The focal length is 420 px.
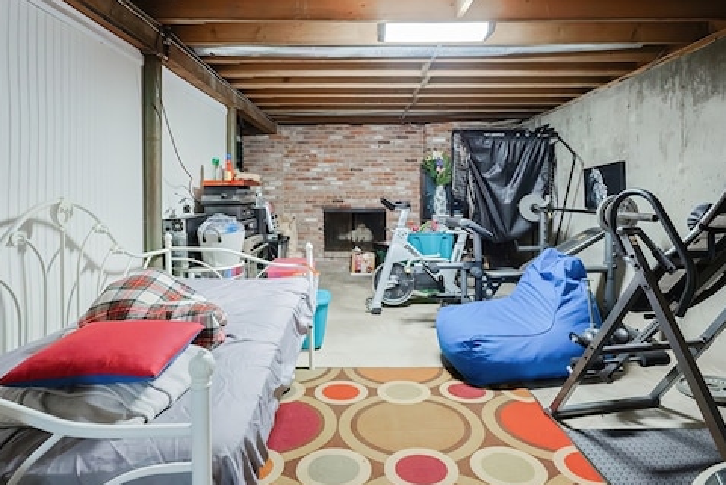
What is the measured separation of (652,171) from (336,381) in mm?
2941

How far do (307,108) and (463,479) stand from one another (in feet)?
15.3

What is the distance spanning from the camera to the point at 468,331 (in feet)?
8.60

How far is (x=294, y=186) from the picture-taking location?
21.4 feet

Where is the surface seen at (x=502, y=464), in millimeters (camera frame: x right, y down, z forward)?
(577, 919, 1807)

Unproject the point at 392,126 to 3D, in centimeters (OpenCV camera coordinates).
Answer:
(45, -183, 646)

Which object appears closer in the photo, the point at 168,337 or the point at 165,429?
the point at 165,429

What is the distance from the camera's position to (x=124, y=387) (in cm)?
107

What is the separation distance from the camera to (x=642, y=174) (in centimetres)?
351

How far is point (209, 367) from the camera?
2.49ft

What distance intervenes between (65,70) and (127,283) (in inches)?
44.2

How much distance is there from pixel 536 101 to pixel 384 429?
4.36m

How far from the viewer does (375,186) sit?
258 inches

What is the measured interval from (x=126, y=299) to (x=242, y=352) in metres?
0.56

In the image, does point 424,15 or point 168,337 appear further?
point 424,15

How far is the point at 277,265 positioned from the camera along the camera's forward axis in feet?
9.45

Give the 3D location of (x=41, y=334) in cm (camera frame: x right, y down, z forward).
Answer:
(-146, 41, 188)

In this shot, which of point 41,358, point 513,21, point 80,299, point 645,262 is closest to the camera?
point 41,358

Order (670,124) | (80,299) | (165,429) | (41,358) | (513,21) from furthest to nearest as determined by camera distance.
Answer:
(670,124)
(513,21)
(80,299)
(41,358)
(165,429)

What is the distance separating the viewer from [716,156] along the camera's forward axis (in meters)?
2.72

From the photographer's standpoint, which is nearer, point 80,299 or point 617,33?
point 80,299

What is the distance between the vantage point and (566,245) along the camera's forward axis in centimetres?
374

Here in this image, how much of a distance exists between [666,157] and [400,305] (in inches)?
102
